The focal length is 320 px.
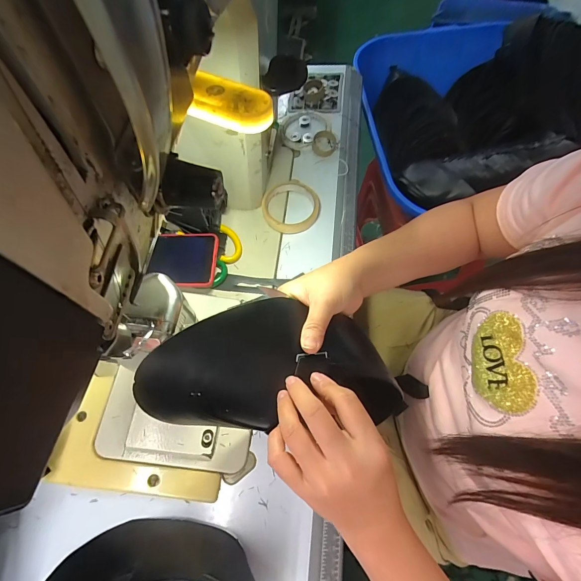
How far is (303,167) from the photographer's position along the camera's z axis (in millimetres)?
555

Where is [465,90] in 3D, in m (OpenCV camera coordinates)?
(0.450, -0.512, 0.821)

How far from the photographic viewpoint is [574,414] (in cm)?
20.7

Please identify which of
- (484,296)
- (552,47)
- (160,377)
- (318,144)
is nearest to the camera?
(160,377)

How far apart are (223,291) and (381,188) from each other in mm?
911

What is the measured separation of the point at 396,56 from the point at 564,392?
36.61 inches

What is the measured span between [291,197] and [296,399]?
37.9 cm

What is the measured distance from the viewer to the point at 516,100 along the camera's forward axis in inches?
28.41

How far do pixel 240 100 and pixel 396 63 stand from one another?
0.868 m

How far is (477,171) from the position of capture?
2.096ft

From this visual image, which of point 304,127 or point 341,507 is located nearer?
point 341,507

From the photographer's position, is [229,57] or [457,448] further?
[229,57]

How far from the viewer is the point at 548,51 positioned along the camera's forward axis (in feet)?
2.229

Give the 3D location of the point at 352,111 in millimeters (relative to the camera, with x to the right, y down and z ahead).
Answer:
(120, -345, 618)

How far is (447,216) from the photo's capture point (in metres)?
0.385

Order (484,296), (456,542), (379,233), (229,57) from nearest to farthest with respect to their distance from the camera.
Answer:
(484,296) → (229,57) → (456,542) → (379,233)

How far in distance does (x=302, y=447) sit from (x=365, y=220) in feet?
3.762

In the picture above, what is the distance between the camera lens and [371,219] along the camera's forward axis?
126.6cm

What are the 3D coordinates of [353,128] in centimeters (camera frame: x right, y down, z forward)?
(11.9, -30.7, 60.6)

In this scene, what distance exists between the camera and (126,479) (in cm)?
36.1

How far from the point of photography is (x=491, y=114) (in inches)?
29.57

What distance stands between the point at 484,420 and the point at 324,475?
0.142 meters
